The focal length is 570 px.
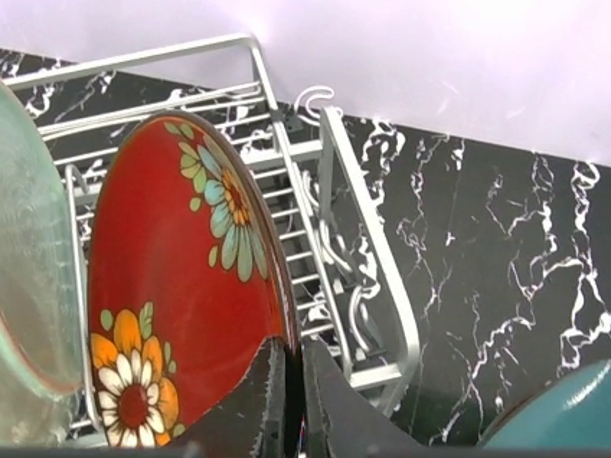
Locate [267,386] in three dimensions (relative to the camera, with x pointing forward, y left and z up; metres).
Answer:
(0.106, 0.007, -0.030)

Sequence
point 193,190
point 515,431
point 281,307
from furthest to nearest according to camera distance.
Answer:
point 515,431 > point 193,190 > point 281,307

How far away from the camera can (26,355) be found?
199 mm

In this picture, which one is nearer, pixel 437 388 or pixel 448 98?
pixel 437 388

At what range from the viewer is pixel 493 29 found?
0.51 m

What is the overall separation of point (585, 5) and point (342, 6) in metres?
0.20

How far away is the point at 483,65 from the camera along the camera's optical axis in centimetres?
54.4

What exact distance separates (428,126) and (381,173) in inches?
3.20

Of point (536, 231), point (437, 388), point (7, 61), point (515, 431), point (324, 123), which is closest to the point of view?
point (324, 123)

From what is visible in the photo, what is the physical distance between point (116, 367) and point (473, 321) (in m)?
0.36

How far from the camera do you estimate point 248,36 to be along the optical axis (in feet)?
1.91

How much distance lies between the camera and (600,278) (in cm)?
53.3

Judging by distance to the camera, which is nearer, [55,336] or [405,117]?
[55,336]

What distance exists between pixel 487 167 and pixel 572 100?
0.332ft

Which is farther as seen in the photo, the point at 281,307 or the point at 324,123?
the point at 324,123

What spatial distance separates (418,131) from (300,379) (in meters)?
0.53

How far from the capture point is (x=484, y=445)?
40.8 centimetres

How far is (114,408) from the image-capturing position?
244 mm

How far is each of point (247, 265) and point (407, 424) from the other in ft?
1.12

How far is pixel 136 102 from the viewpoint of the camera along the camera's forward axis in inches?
25.65

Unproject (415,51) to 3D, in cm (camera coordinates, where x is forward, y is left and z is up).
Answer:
(54.9, -10.4, 16.7)

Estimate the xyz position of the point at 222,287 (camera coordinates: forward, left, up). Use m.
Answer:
(0.187, 0.028, -0.020)

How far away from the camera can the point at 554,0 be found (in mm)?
473
